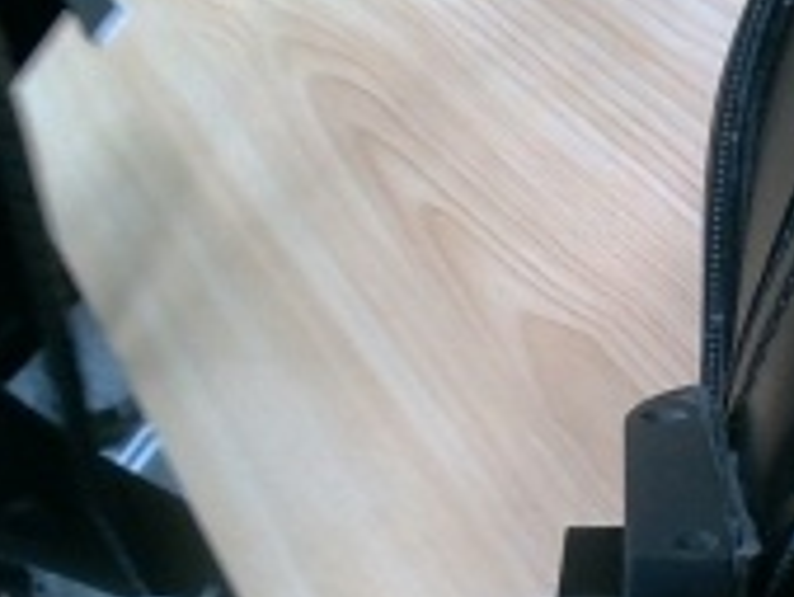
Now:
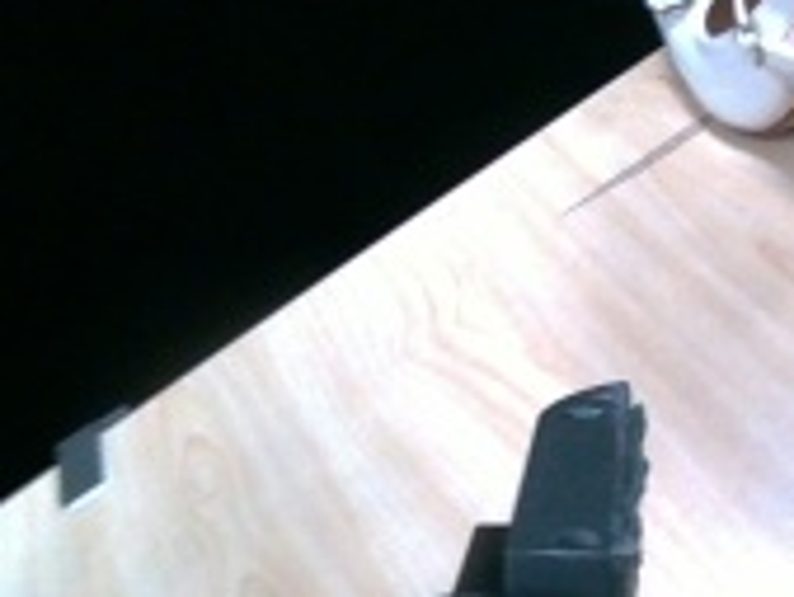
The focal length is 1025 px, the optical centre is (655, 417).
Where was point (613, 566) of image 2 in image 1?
on the gripper
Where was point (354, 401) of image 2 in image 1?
out of view
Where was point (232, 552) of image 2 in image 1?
[260, 25]
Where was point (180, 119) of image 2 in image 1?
out of view
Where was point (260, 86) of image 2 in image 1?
out of view
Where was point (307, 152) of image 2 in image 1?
out of view
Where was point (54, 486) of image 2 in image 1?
[75, 28]
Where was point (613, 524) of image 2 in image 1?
on the gripper
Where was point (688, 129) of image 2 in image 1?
out of view
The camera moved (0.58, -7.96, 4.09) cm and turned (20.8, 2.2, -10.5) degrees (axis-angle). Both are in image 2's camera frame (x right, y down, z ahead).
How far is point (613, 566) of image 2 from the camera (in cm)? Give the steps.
Match in image 1: it moves with the camera, so can't triangulate
Estimated depth ≈ 7.7 cm
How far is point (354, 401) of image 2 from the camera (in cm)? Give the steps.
Match in image 1: out of view, so can't triangulate
Estimated depth ≈ 40.8 cm
